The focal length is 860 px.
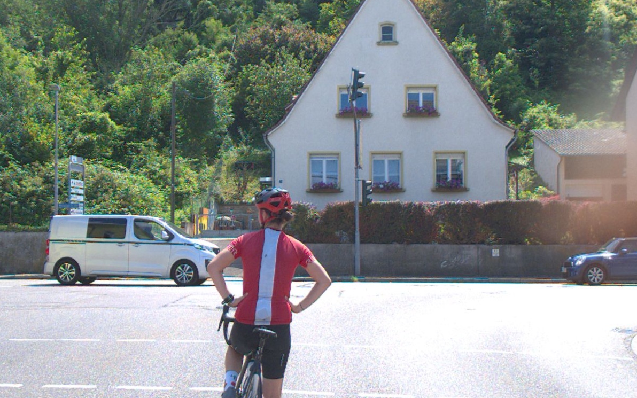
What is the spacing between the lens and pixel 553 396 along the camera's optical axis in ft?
26.3

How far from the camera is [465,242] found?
30.5 m

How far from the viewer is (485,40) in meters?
73.7

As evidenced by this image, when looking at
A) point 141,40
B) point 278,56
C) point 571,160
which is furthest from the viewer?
point 141,40

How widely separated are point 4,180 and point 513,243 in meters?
19.5

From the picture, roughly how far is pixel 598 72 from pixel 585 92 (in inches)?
149

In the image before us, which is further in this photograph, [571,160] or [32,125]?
[571,160]

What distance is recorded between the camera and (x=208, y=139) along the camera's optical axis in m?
56.4

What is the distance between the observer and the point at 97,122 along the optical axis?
45.0 metres

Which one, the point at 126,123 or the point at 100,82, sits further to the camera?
the point at 100,82

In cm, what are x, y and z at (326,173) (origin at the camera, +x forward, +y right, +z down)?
(3615, 31, -102)

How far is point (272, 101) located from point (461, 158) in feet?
87.3

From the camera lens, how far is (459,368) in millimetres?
9385

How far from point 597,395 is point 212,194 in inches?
1690

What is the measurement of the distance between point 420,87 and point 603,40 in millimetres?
49587

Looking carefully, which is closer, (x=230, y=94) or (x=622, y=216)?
(x=622, y=216)

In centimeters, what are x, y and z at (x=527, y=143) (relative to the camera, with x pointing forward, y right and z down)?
(6159, 1456, -369)

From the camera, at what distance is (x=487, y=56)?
73.3 meters

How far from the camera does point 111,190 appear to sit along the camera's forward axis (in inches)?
1386

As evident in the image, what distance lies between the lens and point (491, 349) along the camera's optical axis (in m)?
10.9

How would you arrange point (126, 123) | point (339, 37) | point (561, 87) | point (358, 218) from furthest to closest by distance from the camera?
point (561, 87) → point (126, 123) → point (339, 37) → point (358, 218)

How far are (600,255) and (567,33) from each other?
54390 millimetres

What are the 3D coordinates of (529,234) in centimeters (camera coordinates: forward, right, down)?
(3037, 726, 117)
